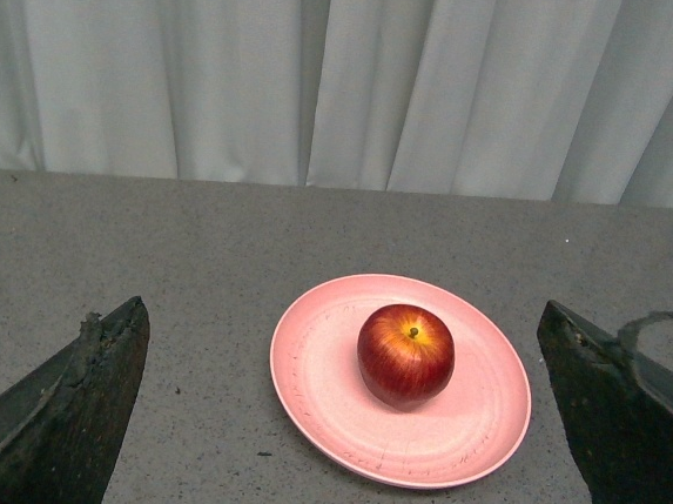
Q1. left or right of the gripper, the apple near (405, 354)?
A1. right

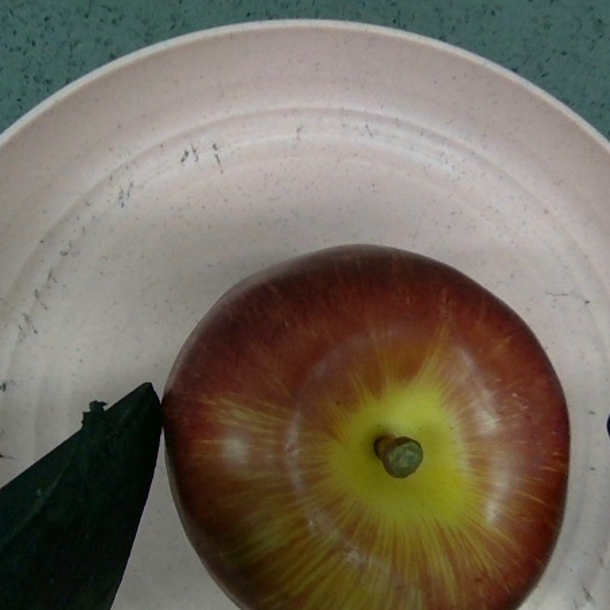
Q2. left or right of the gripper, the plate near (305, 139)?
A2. left

